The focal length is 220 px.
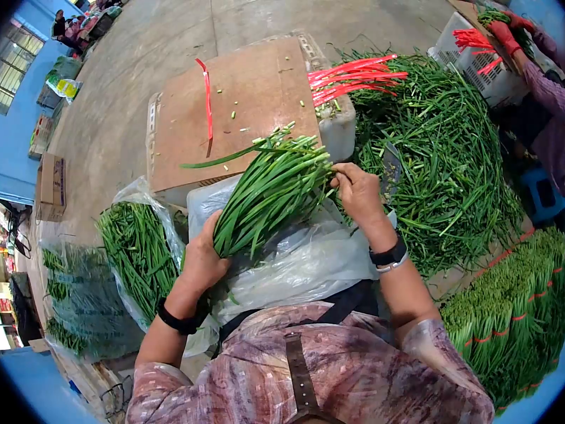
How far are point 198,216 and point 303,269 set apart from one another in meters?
0.218

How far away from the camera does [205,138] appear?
47.8 centimetres

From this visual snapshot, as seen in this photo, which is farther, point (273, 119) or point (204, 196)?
point (273, 119)

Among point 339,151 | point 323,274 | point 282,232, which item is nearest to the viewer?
point 323,274

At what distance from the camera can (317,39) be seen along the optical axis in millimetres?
844

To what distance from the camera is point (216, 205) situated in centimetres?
39.5

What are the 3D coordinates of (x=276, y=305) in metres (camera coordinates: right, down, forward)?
(-0.011, 0.167, 0.364)

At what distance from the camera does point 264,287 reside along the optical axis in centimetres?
36.0

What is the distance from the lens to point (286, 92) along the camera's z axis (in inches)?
17.91

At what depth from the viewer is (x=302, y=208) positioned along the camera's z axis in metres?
0.371

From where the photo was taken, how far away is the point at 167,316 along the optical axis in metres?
0.282

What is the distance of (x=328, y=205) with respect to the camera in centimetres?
52.9

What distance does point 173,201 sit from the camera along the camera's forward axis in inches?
21.53

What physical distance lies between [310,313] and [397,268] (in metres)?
0.160

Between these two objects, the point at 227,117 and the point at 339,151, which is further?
the point at 339,151

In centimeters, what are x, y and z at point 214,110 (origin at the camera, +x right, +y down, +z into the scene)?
(-17.3, -25.1, 48.2)

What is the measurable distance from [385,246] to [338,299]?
0.123 m

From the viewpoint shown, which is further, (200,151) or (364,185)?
(200,151)

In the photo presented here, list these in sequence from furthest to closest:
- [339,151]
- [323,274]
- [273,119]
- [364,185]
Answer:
[339,151] > [273,119] > [323,274] > [364,185]

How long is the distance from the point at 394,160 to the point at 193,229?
0.564 m

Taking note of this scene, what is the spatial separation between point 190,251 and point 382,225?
0.995 feet

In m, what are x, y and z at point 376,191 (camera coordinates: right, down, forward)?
(0.144, -0.030, 0.311)

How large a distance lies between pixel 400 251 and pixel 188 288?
13.35 inches
